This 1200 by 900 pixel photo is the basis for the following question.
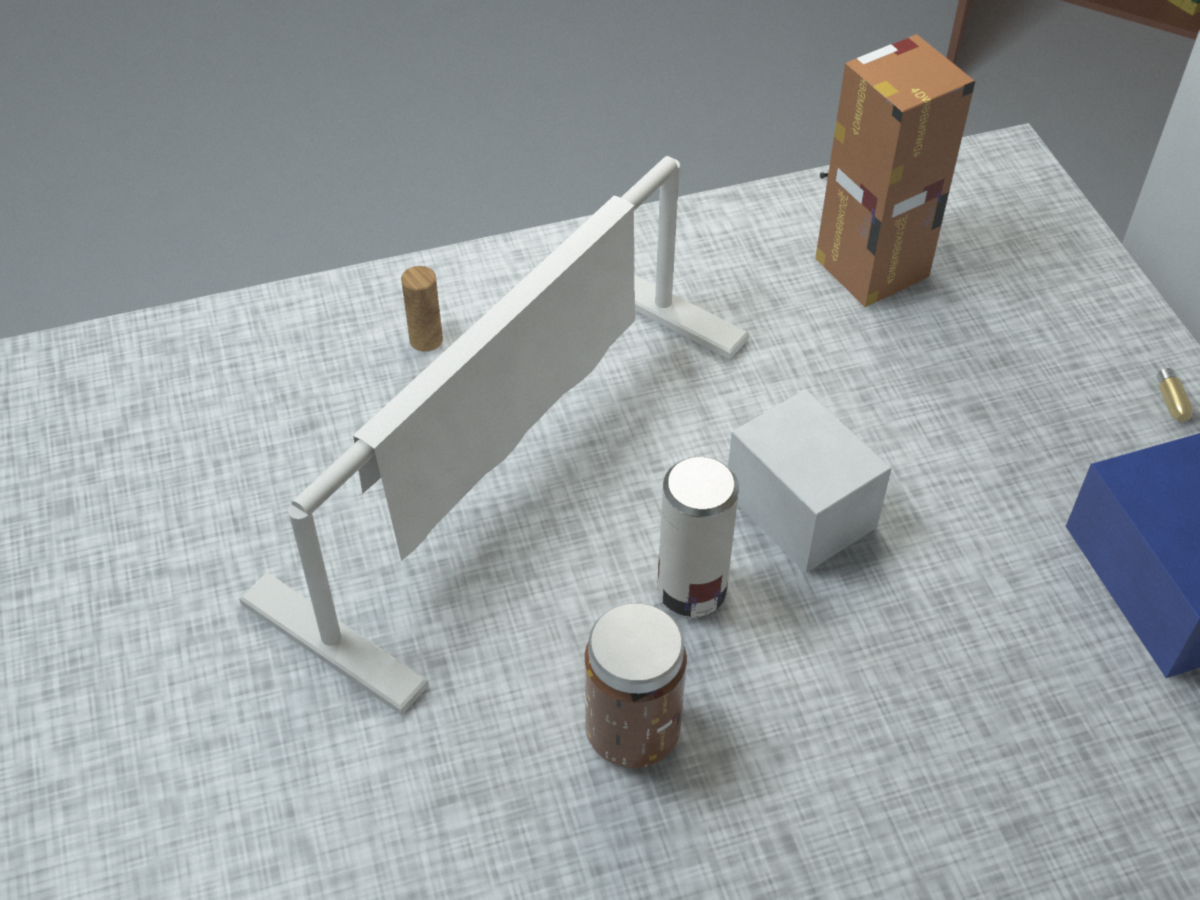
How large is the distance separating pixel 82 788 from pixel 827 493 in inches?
22.37

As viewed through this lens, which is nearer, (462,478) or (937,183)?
(462,478)

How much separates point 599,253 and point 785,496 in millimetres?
233

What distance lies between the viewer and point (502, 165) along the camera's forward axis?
2.693 metres

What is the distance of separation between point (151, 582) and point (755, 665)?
1.518 feet

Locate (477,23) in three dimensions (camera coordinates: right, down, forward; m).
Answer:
(-0.238, -0.828, 2.958)

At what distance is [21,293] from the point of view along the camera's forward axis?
8.160 feet

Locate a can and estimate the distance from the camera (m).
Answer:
(696,535), 1.060 m

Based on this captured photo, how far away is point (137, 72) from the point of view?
2.858 metres

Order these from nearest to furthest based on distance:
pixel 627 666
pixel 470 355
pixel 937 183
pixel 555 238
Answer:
pixel 627 666, pixel 470 355, pixel 937 183, pixel 555 238

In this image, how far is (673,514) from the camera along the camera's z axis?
1.055 metres

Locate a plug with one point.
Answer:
(1174, 395)

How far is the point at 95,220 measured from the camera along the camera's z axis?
102.32 inches

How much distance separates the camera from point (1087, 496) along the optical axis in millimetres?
1155

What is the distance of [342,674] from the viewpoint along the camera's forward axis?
111.1 cm

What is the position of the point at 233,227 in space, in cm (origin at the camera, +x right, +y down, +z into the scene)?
(-62.3, -37.8, 258.9)

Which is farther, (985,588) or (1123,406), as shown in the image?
(1123,406)

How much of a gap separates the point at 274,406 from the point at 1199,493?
28.89 inches

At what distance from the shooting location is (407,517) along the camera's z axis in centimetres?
109.5
